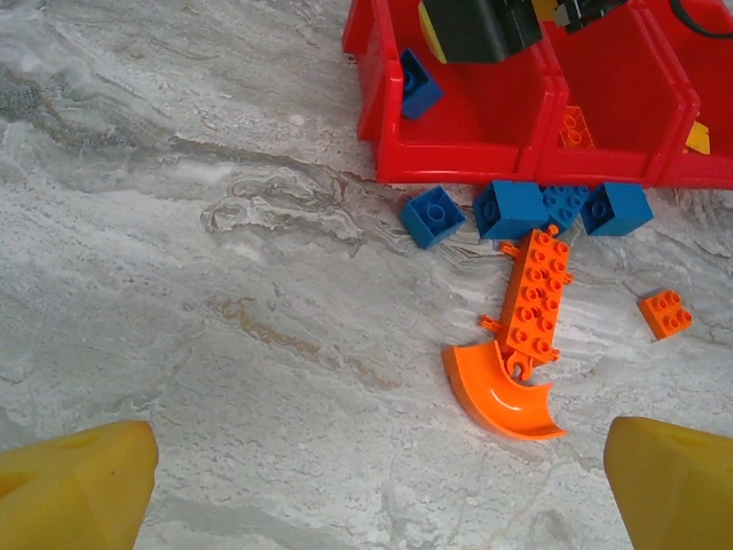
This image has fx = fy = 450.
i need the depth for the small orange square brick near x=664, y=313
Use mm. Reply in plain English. The camera is 344 millimetres from the small orange square brick near x=664, y=313.
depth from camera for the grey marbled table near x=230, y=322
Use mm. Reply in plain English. The grey marbled table near x=230, y=322 sits about 264 millimetres away.
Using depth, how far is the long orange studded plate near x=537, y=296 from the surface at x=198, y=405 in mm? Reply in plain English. Close to 222 millimetres.
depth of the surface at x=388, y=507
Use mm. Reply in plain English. Roughly 248 millimetres.
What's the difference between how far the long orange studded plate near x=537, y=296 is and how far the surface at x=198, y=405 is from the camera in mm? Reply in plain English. Just about 61 millimetres.
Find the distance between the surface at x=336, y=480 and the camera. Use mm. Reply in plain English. 246 millimetres from the camera.
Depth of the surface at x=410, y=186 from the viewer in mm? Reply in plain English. 338 millimetres, roughly.
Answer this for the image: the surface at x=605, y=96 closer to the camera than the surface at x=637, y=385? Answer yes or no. no
